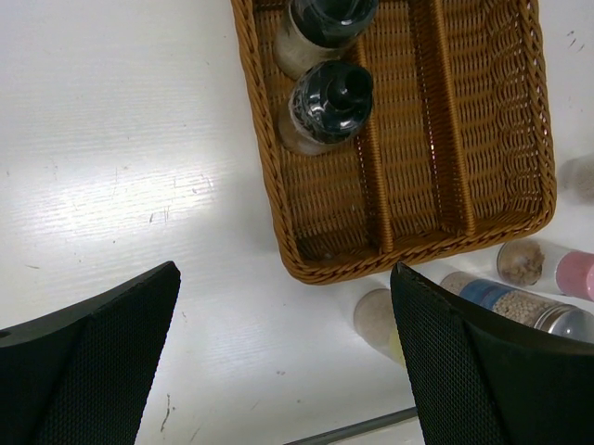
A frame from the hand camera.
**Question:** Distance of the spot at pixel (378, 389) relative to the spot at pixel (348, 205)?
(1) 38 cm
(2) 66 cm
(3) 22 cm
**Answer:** 3

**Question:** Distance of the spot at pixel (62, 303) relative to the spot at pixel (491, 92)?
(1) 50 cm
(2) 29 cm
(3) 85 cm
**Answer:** 1

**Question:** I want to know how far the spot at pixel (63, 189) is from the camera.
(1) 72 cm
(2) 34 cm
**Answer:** 2

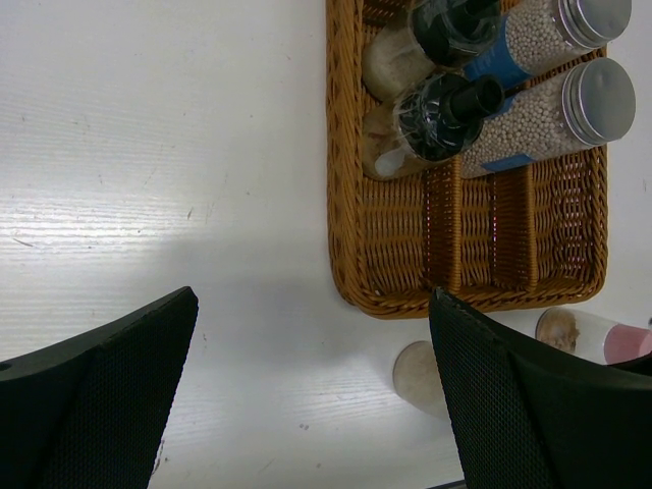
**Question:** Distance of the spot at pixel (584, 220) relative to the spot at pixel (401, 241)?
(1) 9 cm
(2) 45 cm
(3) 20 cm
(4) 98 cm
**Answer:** 3

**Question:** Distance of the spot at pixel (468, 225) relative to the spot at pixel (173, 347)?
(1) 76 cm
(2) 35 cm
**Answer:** 2

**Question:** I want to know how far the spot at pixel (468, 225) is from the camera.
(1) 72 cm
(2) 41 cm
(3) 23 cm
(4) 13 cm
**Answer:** 2

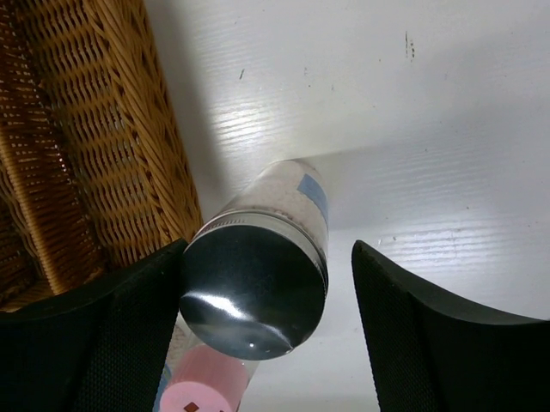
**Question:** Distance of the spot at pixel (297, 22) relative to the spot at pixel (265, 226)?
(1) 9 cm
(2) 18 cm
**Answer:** 2

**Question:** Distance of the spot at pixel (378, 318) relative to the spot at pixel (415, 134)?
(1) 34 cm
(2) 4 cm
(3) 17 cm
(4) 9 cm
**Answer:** 3

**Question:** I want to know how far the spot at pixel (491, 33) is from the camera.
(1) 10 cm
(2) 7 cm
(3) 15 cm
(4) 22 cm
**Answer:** 4

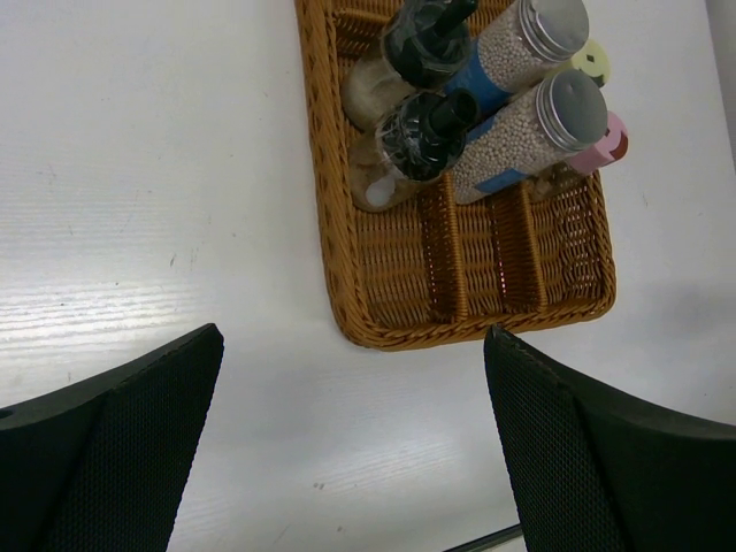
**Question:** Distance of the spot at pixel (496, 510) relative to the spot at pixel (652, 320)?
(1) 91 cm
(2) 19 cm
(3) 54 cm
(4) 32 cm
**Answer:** 4

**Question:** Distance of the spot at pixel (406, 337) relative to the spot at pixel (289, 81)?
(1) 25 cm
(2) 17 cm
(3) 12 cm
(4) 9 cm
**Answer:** 1

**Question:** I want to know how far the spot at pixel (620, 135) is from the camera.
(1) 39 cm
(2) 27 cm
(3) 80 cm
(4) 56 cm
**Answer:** 1

